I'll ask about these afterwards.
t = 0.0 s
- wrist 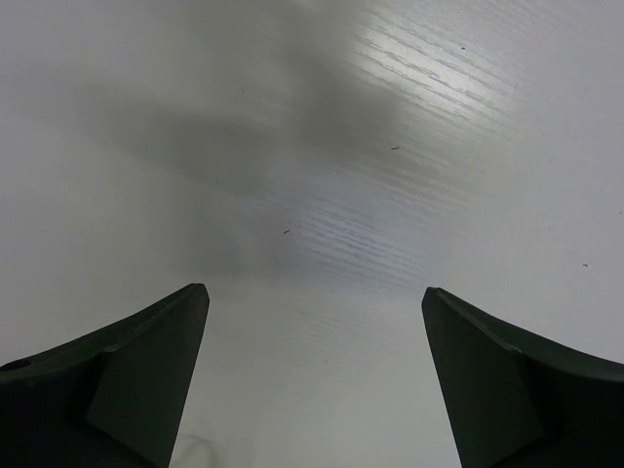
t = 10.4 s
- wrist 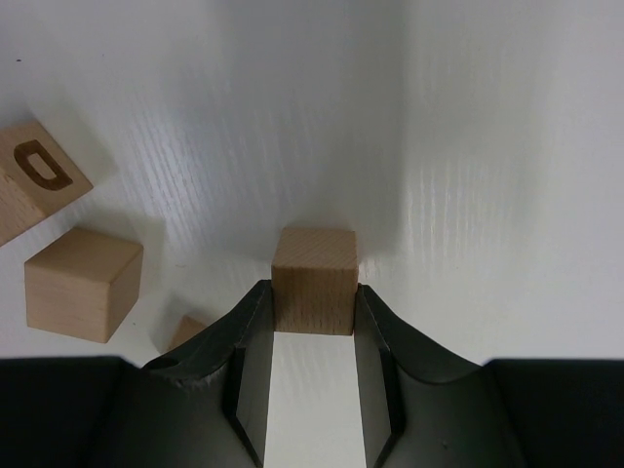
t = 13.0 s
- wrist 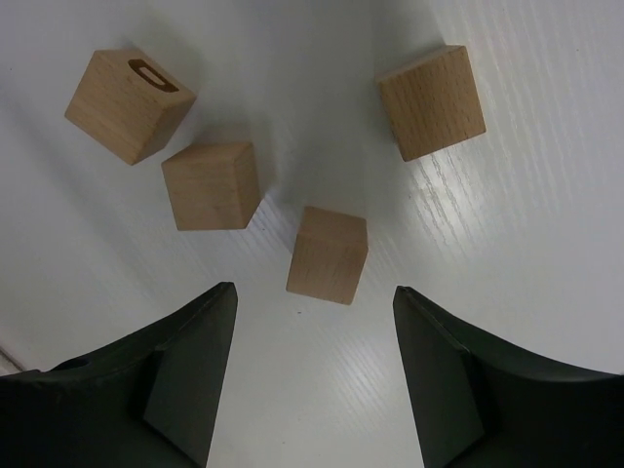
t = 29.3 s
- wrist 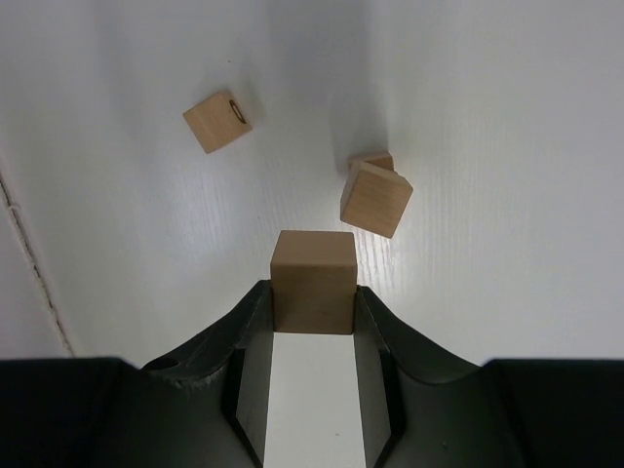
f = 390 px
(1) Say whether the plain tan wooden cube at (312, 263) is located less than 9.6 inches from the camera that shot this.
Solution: Yes
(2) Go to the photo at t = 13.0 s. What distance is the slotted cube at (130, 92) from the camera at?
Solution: 5.3 inches
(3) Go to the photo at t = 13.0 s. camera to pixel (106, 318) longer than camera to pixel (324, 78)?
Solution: Yes
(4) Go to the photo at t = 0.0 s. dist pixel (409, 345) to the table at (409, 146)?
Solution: 4.8 inches
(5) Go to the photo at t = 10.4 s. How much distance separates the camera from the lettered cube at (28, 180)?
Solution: 4.8 inches
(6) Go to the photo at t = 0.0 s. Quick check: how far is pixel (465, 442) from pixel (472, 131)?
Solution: 5.0 inches
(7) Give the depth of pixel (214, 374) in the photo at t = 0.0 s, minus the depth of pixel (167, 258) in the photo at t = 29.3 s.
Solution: -2.7 inches
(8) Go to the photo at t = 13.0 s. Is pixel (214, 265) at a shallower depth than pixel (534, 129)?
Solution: No
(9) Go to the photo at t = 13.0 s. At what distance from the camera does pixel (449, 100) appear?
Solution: 5.0 inches
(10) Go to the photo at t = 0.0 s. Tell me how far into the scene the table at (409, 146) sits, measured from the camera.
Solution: 6.9 inches
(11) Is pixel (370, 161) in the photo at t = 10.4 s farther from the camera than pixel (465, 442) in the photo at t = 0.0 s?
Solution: Yes
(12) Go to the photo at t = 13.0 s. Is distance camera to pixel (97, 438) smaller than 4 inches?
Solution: Yes
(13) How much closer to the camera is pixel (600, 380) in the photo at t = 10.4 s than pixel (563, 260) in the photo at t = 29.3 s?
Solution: 10.3 inches
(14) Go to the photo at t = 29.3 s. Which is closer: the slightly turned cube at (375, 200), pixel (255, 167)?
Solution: The slightly turned cube at (375, 200)
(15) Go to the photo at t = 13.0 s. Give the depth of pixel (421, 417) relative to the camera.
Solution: 4.4 inches
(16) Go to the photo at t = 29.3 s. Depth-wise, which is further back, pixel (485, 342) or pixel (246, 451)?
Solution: Pixel (485, 342)
